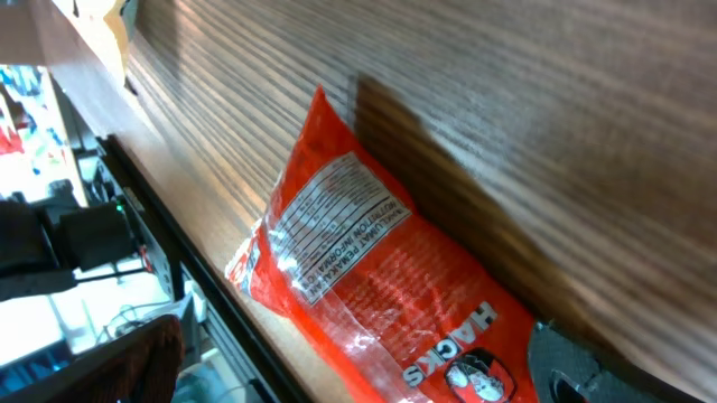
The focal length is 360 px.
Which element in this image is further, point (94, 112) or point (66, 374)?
point (94, 112)

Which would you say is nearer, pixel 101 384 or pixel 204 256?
pixel 101 384

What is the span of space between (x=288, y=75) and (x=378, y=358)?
0.401 feet

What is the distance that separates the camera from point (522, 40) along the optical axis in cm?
9.0

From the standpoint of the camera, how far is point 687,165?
0.075 metres

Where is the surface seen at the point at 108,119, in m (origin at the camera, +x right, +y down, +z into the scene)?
(-0.308, -0.102, 0.450)

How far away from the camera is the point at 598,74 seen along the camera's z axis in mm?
81

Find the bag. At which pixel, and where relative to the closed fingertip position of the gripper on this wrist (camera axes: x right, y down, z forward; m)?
[370,280], offset (0.005, -0.011, 0.015)

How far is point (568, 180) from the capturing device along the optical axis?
0.092m

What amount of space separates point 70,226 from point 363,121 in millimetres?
335

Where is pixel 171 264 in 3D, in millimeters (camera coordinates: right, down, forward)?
(-167, 58, 330)

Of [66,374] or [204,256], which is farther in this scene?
[204,256]

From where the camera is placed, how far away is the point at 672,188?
3.07 inches

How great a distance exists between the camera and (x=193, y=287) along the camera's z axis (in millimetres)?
320

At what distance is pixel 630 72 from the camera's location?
0.077m

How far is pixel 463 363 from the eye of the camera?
0.101 metres

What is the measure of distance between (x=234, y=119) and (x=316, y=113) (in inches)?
3.87

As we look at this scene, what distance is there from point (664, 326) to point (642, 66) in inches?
2.41
